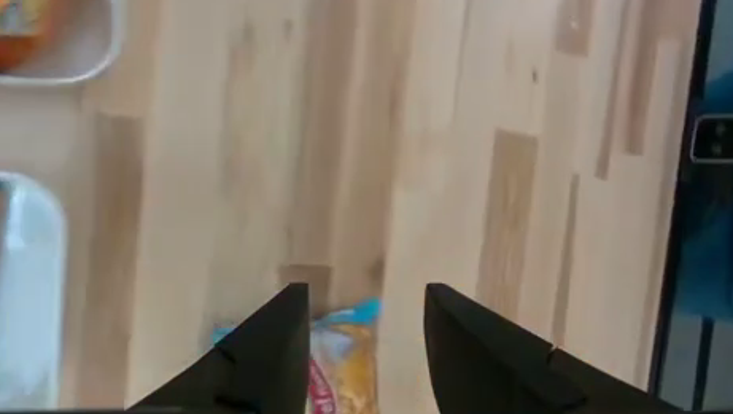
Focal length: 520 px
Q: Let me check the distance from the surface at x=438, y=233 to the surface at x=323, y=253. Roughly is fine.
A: about 97 mm
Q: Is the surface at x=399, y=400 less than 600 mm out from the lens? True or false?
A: true
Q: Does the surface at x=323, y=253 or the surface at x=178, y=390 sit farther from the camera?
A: the surface at x=323, y=253
